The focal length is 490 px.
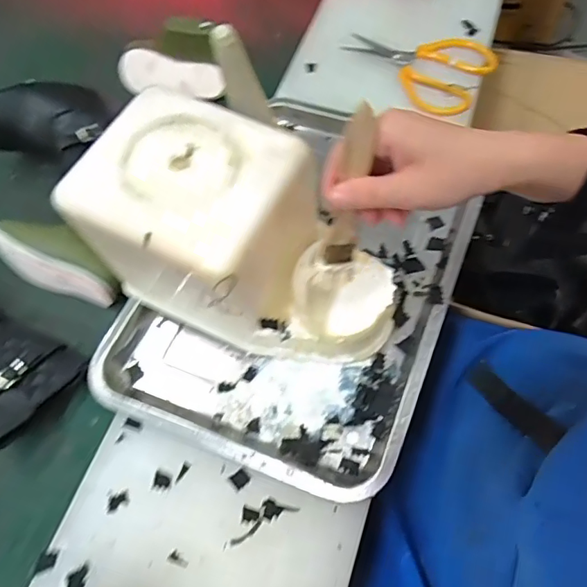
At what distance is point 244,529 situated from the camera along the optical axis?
0.417 meters

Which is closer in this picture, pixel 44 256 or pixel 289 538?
pixel 289 538

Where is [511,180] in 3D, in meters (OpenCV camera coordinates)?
(0.136, -0.070, 0.292)

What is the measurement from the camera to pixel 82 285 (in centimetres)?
57.1

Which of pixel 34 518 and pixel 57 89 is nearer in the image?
pixel 34 518

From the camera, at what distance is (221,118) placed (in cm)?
38.4

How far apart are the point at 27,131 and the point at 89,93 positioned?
8.9 centimetres

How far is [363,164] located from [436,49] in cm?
41.4

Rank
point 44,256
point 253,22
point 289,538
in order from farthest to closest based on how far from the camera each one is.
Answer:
point 253,22 > point 44,256 > point 289,538

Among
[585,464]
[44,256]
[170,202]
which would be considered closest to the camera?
[585,464]

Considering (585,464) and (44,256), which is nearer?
(585,464)

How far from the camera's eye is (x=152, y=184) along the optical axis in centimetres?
36.0

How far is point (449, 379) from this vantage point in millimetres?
517

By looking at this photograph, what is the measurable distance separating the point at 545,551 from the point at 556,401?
167 millimetres

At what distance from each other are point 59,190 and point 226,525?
0.950 feet

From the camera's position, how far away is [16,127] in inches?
25.16

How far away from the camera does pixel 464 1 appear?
29.68 inches

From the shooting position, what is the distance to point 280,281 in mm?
417

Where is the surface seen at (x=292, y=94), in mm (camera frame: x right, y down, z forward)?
(2, -243, 602)

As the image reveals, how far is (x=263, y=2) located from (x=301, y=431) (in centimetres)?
109.2

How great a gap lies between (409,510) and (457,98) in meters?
0.465

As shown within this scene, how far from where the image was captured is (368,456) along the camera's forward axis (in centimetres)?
42.1

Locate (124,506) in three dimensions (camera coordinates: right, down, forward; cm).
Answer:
(-14.0, 18.0, 44.5)
